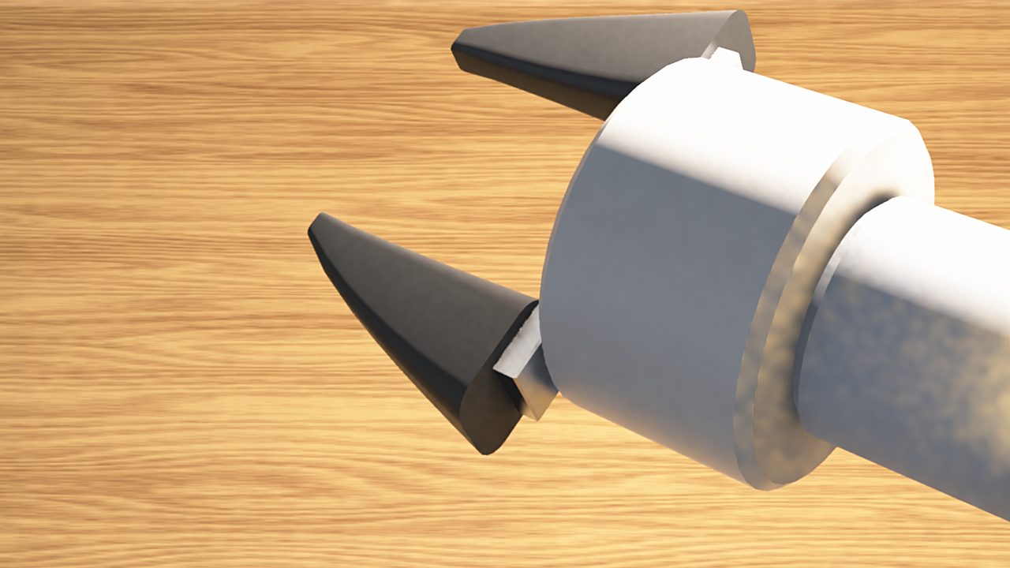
Question: Guess how far the spot at (772, 465) is from the lens.
A) 11.7 in
B) 5.6 in
C) 2.7 in
Answer: A

Question: From this vantage point, how far off is the spot at (19, 92)?
A) 110.9 in
B) 62.5 in
C) 35.2 in
Answer: C

Question: Let me know the depth of the spot at (502, 354).
A) 50.0 in
B) 12.3 in
C) 101.1 in
D) 24.8 in
Answer: B

Question: The spot at (798, 155) from the spot at (995, 300), distance?
A) 0.3 in
B) 1.7 in
C) 0.6 in
D) 1.0 in
Answer: B

Question: Am I right that the spot at (798, 155) is closer to the camera than the spot at (877, 554), or not?
A) No
B) Yes
Answer: B

Question: The spot at (995, 300): less than 16 in from camera?
A) Yes
B) No
Answer: A

Question: How far off is the spot at (899, 15) from whoever took this picture?
A) 12.7 in
B) 36.1 in
C) 21.4 in
Answer: B

